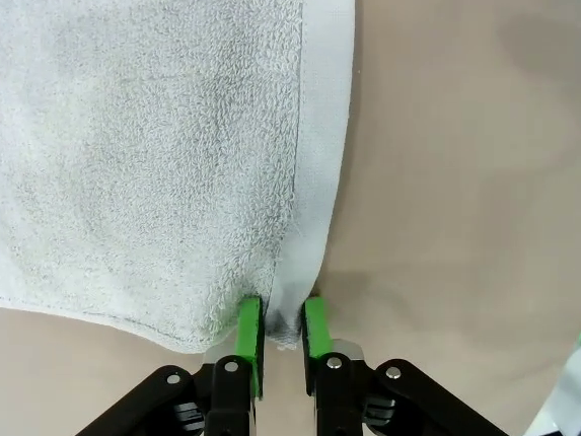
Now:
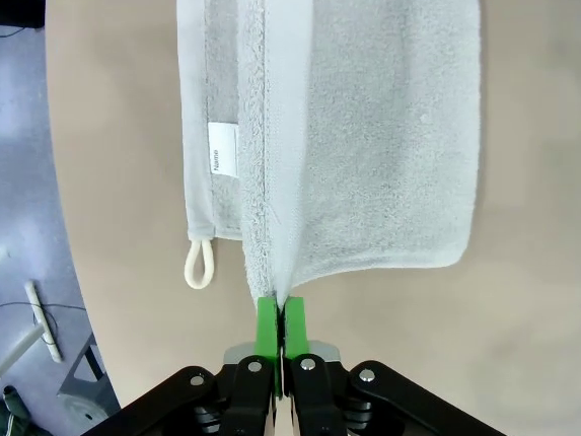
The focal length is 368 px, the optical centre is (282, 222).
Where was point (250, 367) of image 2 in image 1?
on the gripper
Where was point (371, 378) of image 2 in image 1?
on the gripper
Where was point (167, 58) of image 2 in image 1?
out of view
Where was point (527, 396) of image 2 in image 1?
out of view
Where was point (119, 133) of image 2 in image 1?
out of view
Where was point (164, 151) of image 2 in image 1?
out of view
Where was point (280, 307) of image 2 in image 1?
on the gripper
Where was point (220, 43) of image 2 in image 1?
out of view
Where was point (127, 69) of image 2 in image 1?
out of view
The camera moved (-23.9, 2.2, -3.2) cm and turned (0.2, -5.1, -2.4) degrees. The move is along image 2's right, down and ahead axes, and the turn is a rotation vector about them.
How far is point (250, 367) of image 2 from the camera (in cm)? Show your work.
In image 1: it moves with the camera, so can't triangulate
Depth: about 10.6 cm
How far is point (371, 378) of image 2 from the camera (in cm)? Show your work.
In image 1: it moves with the camera, so can't triangulate
Depth: about 9.8 cm
